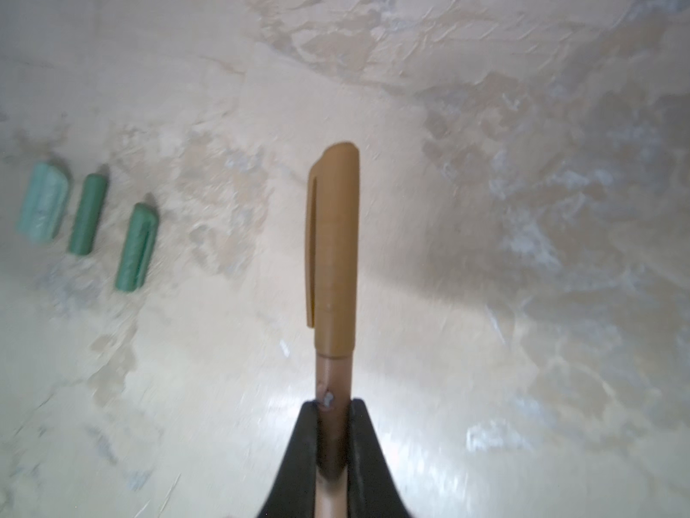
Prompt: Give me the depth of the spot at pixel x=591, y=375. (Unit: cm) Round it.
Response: The depth is 14 centimetres.

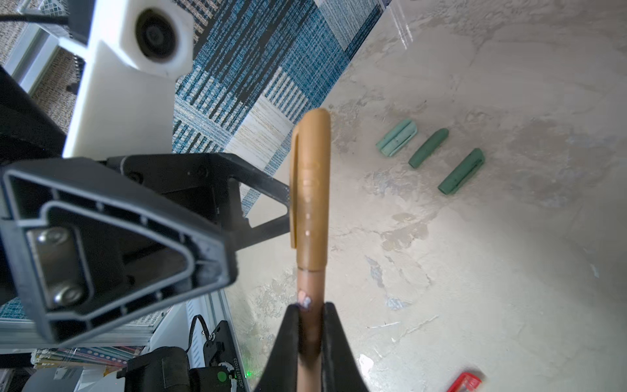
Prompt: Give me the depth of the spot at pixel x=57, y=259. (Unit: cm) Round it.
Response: The depth is 8 centimetres.

